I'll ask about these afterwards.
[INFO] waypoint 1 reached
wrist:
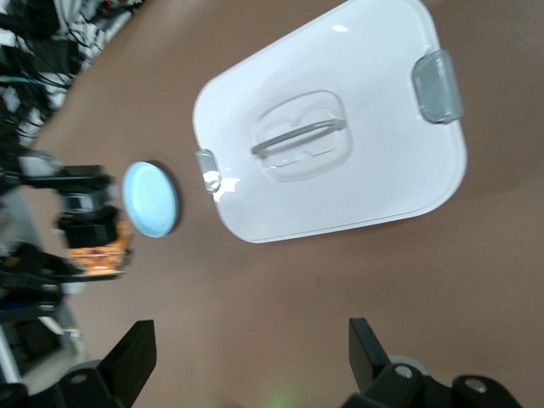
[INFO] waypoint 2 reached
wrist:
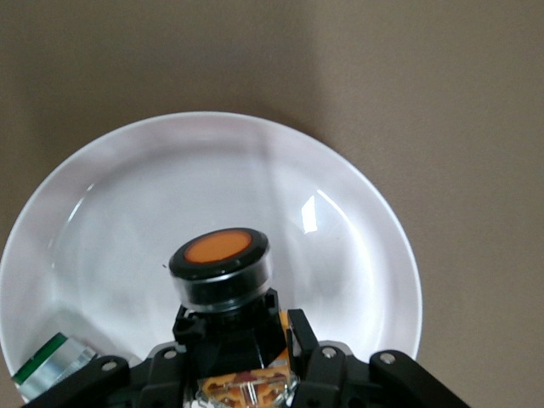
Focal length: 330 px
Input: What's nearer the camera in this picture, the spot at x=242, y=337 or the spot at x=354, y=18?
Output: The spot at x=242, y=337, it seems.
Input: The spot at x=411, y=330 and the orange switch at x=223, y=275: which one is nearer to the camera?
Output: The orange switch at x=223, y=275, it seems.
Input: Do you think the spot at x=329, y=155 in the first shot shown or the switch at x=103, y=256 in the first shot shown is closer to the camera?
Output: The switch at x=103, y=256 in the first shot shown is closer to the camera.
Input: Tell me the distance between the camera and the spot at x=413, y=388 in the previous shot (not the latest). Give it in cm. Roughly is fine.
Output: Approximately 10 cm.
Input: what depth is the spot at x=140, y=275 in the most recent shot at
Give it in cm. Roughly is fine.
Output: I'd estimate 16 cm.
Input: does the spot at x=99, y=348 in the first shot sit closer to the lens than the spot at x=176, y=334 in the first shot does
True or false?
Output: False.
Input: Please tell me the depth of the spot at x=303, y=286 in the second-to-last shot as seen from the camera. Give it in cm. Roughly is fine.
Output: 62 cm, roughly.
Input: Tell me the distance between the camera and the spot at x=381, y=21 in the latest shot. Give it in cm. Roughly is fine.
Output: Its depth is about 14 cm.
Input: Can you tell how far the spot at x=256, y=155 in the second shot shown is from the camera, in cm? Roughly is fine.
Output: I'd estimate 14 cm.
